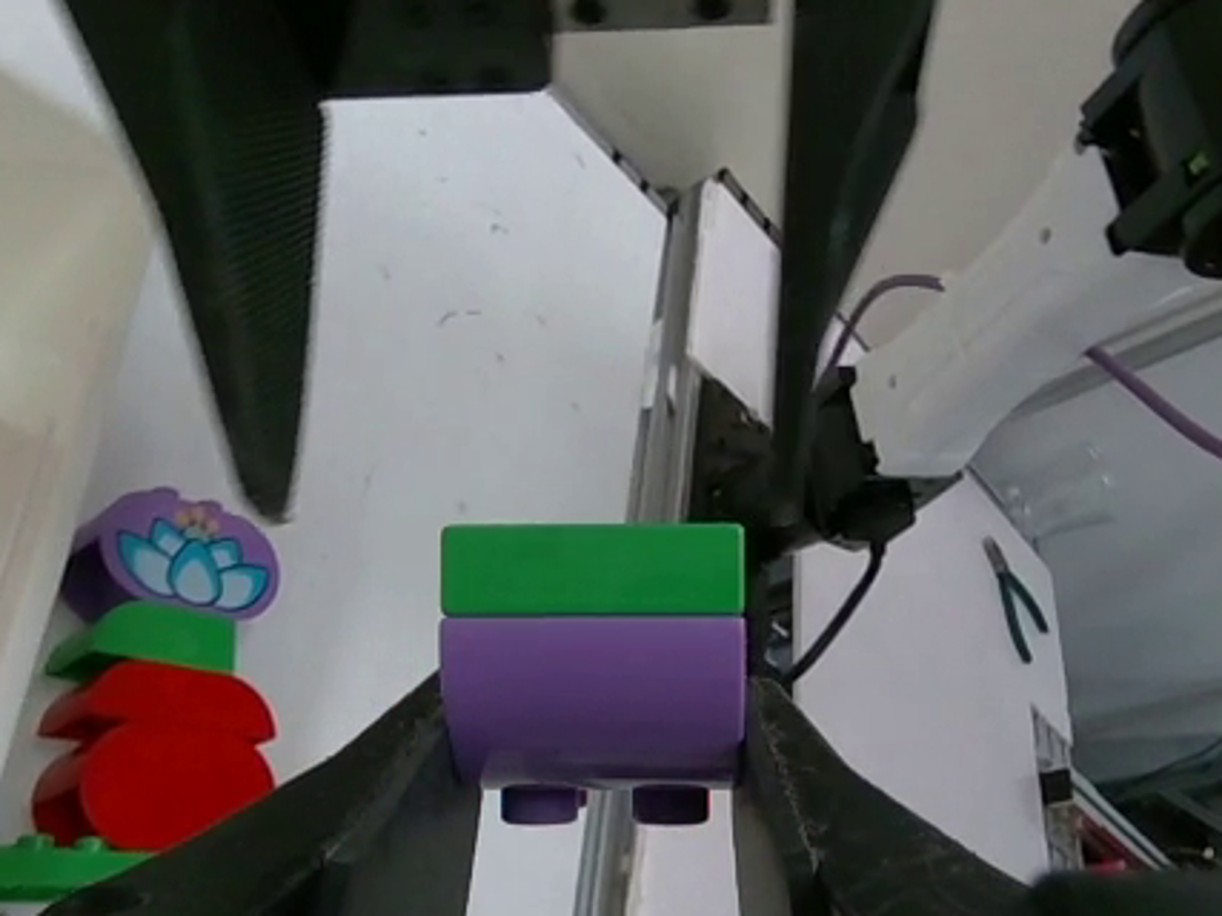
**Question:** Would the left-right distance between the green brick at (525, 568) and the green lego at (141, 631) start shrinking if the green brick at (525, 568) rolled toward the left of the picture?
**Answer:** yes

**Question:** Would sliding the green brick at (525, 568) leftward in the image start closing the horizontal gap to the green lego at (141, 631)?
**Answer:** yes

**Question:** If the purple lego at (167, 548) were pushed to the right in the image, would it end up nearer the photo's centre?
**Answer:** yes

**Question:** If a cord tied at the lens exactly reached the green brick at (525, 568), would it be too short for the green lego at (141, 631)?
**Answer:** yes

